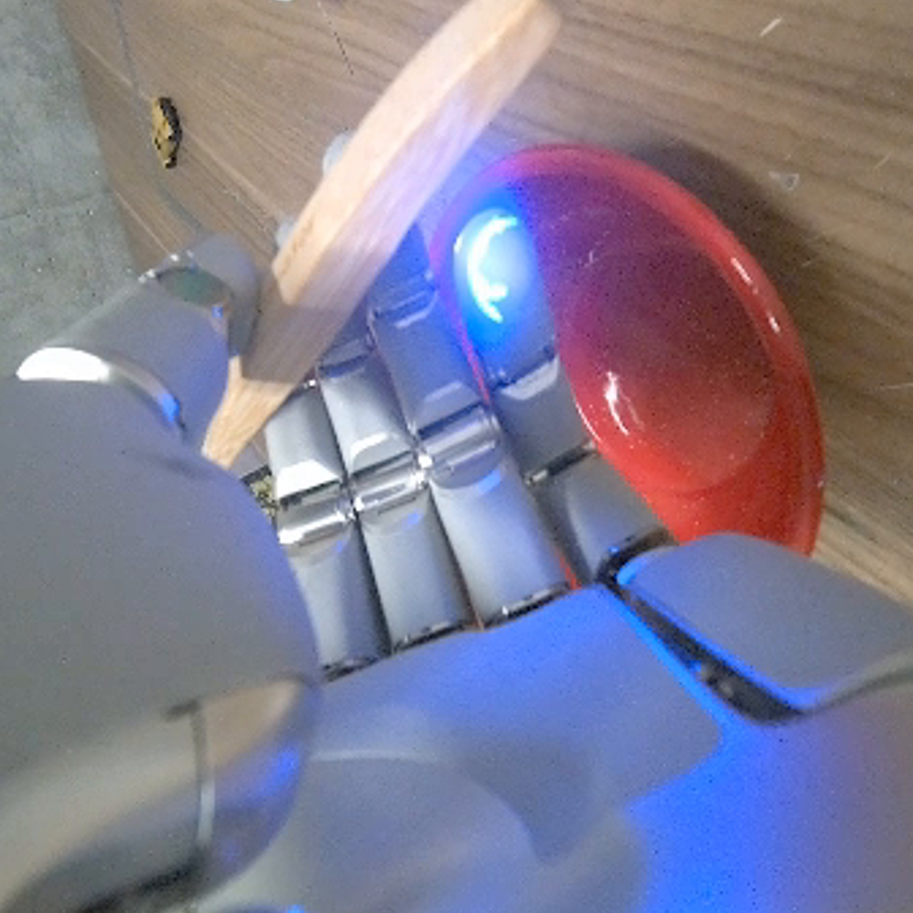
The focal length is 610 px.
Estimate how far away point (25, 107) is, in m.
0.72
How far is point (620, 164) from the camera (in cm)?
15.0
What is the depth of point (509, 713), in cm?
6.8
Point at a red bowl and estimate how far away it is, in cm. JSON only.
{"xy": [680, 349], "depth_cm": 21.8}
